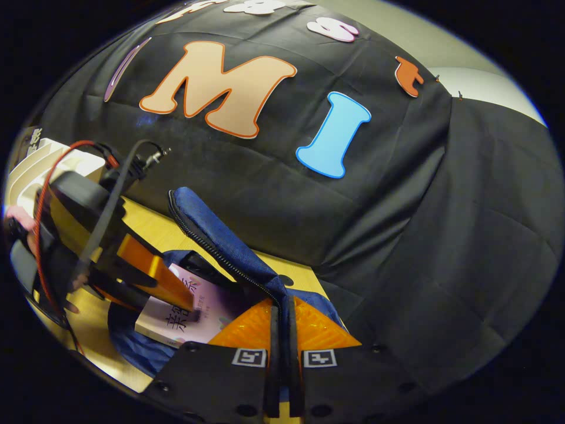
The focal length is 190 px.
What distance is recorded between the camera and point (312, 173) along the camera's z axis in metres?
0.534

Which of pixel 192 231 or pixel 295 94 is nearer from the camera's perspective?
pixel 192 231

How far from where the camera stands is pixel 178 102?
36.3 centimetres

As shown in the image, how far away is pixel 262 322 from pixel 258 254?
51.5 centimetres

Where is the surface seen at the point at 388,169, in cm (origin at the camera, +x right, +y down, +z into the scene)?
(36.6, -17.1, 57.0)

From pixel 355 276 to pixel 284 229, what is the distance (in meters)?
0.396

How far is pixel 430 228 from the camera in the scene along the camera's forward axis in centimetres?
58.9

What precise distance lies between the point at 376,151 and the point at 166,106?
653 mm

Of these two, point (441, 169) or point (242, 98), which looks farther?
point (441, 169)

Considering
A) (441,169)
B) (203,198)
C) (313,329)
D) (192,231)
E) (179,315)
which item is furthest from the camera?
(441,169)

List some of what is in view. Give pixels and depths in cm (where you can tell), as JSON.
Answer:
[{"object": "dark-covered book", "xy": [31, 139]}, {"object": "white bookshelf", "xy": [36, 171]}, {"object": "table", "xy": [157, 229], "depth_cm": 43.3}]

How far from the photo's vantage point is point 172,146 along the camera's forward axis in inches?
16.70

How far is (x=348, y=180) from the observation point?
56.0 centimetres

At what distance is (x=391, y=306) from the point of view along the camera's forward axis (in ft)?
1.989

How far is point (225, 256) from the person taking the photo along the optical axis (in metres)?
0.112

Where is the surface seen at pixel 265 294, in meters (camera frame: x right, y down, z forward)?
(-0.012, 0.067, 0.123)

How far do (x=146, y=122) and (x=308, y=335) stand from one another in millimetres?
610

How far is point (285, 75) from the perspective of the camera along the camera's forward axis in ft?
1.265
